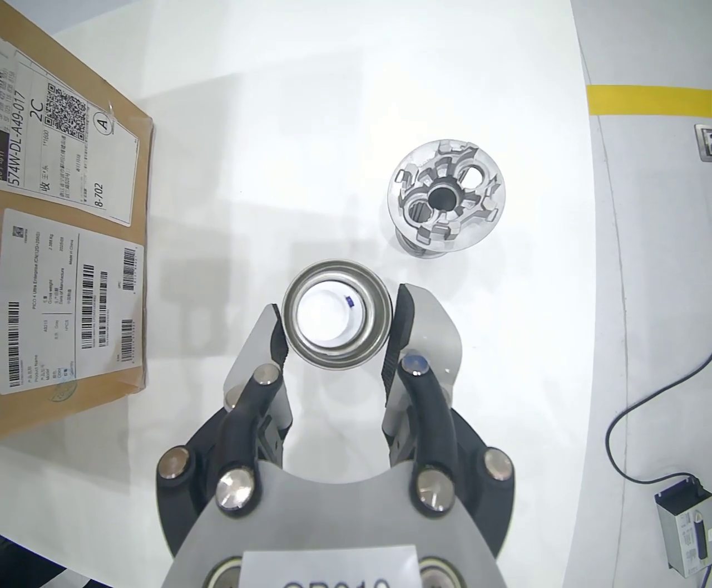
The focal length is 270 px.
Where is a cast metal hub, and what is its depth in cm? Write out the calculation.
Pixel: (460, 220)
Endpoints: (389, 211), (503, 180)
Apparent size = √((503 − 389)² + (211 − 180)²) = 118 px
True size ≈ 5.8 cm
Distance = focal length × true size / apparent size = 270 × 5.8 / 118 = 13.3 cm
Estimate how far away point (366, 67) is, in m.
0.195
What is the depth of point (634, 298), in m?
0.631
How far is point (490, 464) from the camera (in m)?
0.064
